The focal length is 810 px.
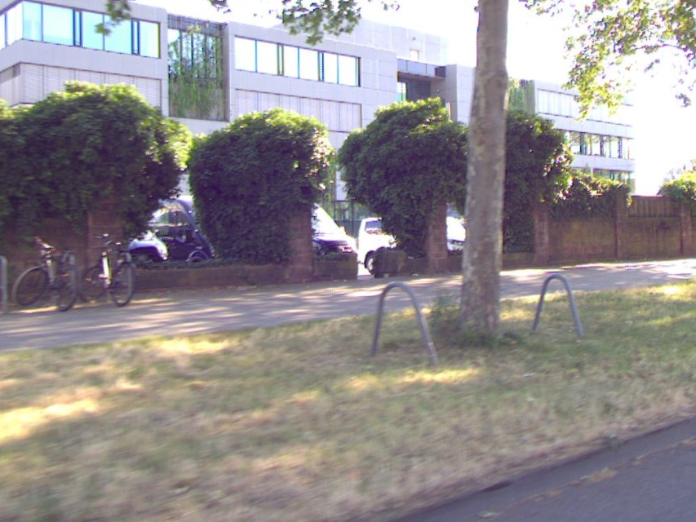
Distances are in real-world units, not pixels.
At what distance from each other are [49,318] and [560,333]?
697cm

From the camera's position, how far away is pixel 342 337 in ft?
30.8

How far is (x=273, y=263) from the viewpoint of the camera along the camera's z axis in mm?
17979

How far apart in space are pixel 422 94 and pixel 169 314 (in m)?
12.0

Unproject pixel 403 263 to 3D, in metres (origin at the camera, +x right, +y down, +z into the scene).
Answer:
(1.40, 0.06, 20.68)

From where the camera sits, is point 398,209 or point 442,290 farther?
point 398,209

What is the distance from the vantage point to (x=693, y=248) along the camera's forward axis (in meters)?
31.0

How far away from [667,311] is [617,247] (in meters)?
16.9

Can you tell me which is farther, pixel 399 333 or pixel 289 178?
pixel 289 178

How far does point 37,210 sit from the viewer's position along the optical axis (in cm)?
1452

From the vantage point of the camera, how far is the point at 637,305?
12.2 m

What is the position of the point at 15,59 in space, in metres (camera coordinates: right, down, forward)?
(-20.04, -11.65, 47.91)

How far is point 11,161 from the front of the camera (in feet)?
45.5

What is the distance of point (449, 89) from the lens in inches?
2924

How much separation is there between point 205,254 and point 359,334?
11.1 meters

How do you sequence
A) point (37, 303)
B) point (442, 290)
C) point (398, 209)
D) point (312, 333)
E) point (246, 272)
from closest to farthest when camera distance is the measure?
point (442, 290) → point (312, 333) → point (37, 303) → point (246, 272) → point (398, 209)

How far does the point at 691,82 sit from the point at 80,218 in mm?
21006

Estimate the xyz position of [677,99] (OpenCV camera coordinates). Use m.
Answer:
(11.05, -5.23, 27.09)

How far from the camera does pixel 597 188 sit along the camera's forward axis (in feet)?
86.2

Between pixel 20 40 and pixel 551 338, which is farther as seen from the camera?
pixel 20 40

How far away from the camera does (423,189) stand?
21.2 metres

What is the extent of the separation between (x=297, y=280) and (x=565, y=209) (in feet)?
36.8

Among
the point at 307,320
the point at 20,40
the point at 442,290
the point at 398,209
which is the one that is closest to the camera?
the point at 442,290
